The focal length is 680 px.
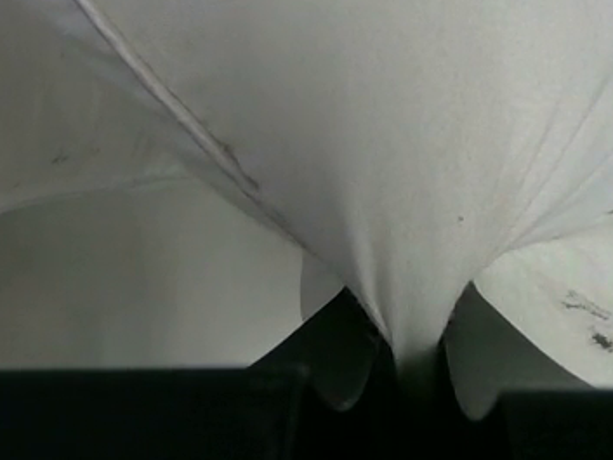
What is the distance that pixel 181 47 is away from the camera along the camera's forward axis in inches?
4.23

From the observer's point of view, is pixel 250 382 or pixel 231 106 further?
pixel 231 106

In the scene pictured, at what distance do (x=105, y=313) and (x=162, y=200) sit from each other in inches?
3.29

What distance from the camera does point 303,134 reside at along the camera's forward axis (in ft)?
0.348

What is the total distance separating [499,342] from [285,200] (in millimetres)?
40

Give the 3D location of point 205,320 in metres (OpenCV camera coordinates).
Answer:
(-0.067, 0.061, 0.490)

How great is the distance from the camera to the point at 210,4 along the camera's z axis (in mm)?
107

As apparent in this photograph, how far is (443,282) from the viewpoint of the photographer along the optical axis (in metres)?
0.100

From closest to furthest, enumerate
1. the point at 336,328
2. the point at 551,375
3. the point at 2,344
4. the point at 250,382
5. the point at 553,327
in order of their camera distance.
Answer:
the point at 250,382 → the point at 551,375 → the point at 336,328 → the point at 553,327 → the point at 2,344

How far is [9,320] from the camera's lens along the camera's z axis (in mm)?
444

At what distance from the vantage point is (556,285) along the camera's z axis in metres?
0.135

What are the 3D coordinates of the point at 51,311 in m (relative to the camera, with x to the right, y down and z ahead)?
(-0.156, 0.049, 0.454)

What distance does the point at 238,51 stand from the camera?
0.107 metres

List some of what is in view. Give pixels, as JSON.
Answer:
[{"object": "specked pillow cloth", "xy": [417, 42]}]

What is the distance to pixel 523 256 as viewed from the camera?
0.428ft

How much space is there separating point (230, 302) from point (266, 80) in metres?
0.402
